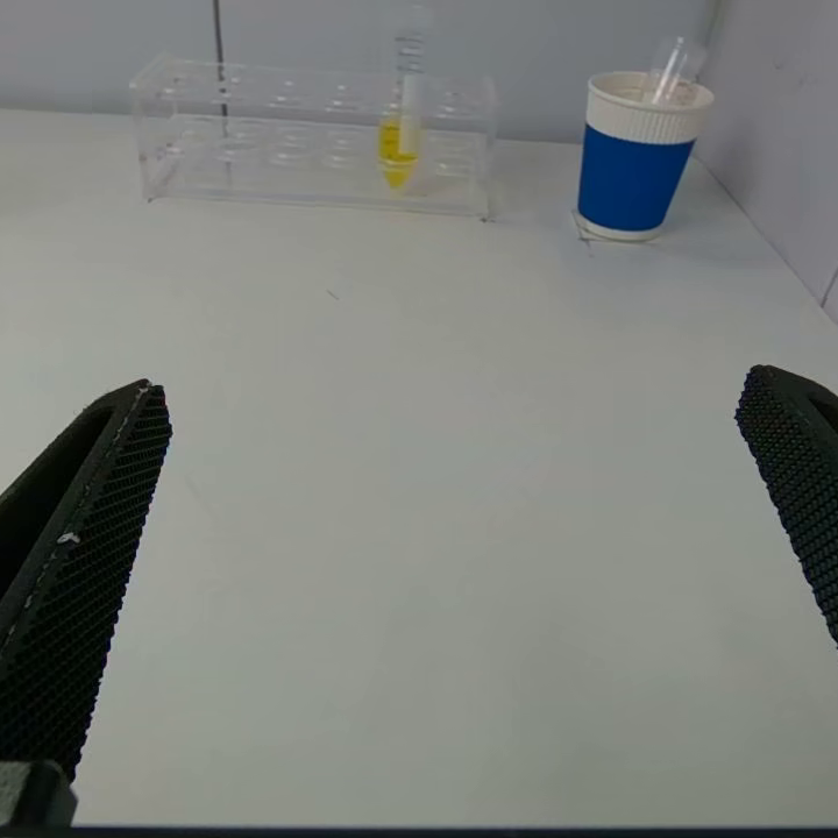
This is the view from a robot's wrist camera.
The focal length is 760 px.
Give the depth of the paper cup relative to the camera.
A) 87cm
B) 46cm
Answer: B
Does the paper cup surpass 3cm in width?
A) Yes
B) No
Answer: A
